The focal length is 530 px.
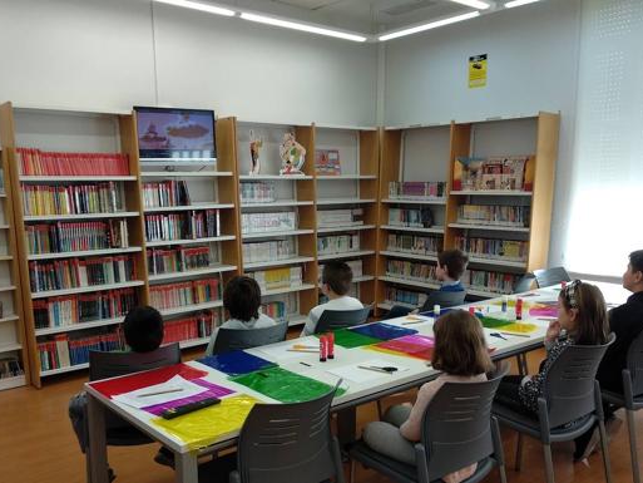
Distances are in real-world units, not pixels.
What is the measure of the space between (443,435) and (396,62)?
5.79 m

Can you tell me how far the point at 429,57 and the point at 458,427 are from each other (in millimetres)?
5405

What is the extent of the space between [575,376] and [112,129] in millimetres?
4402

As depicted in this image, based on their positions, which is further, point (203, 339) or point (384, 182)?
point (384, 182)

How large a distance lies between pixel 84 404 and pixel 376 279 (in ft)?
15.2

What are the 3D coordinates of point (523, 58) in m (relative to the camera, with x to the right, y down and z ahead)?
(2.15, -1.95, 5.66)

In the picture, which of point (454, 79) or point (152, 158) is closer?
point (152, 158)

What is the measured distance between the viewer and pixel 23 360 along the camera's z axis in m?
4.60

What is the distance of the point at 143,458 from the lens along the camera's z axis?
3285mm

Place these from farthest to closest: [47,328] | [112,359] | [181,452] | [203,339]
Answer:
[203,339] > [47,328] > [112,359] > [181,452]

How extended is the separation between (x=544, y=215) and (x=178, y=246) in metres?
3.72

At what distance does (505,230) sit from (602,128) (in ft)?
4.29

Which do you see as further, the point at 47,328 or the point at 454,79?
the point at 454,79

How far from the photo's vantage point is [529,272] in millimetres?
5116

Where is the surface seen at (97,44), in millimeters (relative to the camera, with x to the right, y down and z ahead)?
(-2086, -1830, 4918)

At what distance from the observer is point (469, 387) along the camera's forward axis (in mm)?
2006

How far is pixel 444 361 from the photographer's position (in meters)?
2.15

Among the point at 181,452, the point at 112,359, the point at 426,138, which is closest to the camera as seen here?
the point at 181,452

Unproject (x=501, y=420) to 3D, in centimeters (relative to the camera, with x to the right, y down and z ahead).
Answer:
(90, 89, 265)

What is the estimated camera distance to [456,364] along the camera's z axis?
6.98 feet

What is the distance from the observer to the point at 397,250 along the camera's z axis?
21.9 feet

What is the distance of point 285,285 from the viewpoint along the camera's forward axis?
6053 mm

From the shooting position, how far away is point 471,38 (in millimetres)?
6057
